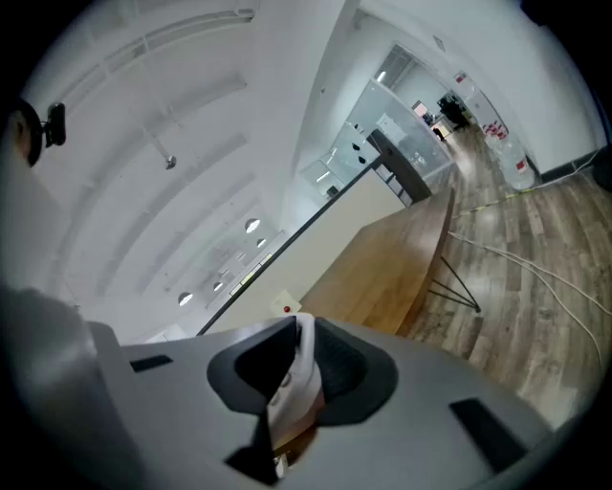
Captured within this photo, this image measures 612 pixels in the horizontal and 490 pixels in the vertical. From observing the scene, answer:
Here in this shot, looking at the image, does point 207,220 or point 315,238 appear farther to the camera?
point 207,220

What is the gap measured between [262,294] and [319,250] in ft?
1.336

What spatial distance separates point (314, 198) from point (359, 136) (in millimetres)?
2108

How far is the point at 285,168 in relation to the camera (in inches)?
122.30

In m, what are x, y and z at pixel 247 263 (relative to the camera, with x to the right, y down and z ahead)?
(-2.281, 0.722, 5.219)

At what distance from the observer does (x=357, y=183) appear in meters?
1.008

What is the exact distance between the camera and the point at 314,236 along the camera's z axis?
0.854 metres

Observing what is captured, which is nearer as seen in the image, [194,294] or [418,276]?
[418,276]

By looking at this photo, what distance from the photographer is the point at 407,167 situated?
1354mm

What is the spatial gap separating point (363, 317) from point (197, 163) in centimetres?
386.7

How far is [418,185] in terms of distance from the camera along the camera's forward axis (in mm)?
1373

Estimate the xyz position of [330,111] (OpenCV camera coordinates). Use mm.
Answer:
(553, -3198, 2719)

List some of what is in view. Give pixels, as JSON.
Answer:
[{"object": "calculator", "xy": [298, 376]}]

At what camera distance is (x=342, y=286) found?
21.02 inches

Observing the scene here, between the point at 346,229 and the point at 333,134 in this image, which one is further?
the point at 333,134

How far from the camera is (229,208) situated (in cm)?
406.5

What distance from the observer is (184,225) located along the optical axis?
315.2 cm

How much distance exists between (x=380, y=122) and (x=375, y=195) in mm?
2925
